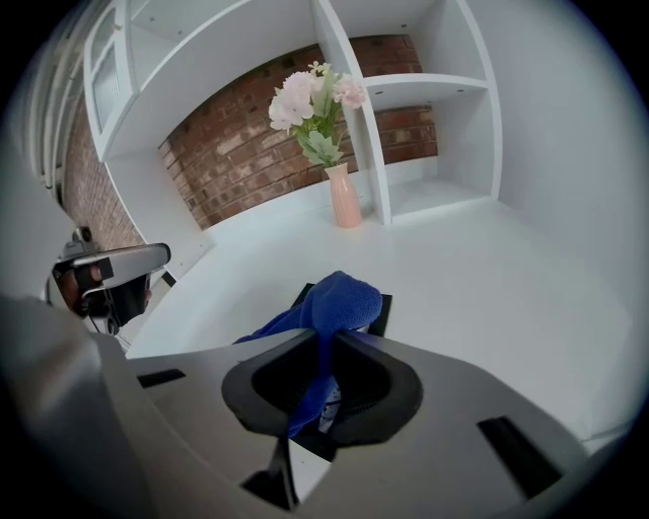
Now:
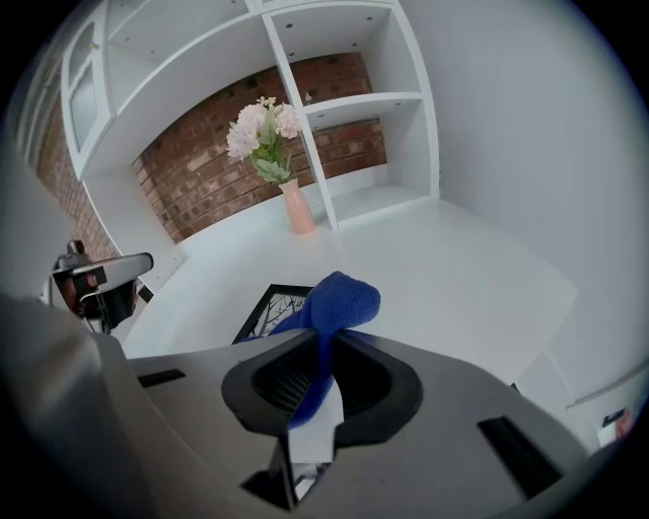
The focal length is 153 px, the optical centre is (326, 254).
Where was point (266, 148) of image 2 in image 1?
[316, 122]
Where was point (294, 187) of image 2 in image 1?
[343, 172]
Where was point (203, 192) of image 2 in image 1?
[233, 177]
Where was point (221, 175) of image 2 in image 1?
[254, 160]
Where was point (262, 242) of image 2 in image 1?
[298, 234]
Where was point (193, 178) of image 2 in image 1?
[223, 163]
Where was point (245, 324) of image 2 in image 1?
hidden
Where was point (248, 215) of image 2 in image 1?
[282, 203]
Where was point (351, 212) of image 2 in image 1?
[405, 206]
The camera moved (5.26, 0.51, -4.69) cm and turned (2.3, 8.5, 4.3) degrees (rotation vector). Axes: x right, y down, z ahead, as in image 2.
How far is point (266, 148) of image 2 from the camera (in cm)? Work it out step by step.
In image 1: (316, 122)
Lens distortion: too large to triangulate
Depth ≈ 23.7 cm
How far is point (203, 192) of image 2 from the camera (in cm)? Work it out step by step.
In image 1: (233, 177)
Lens distortion: too large to triangulate
Depth ≈ 51.0 cm
